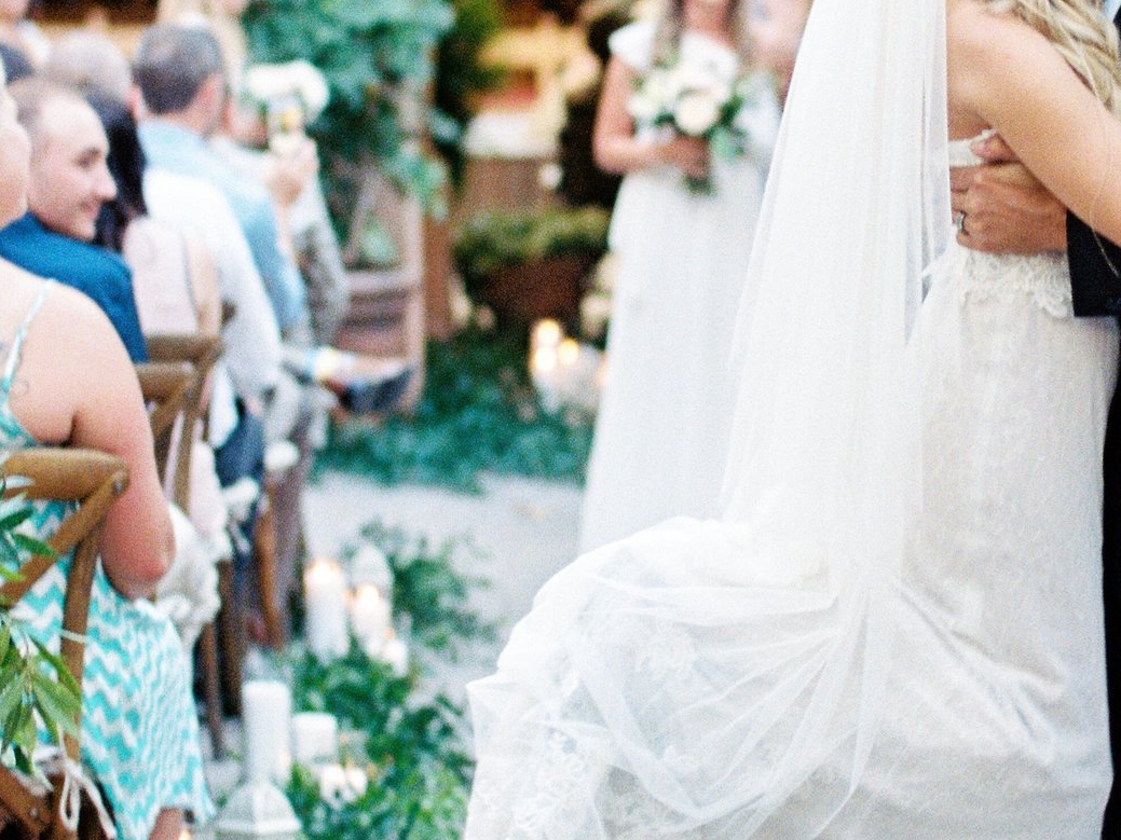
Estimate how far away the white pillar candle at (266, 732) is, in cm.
647.7
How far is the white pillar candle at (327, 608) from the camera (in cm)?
803.1
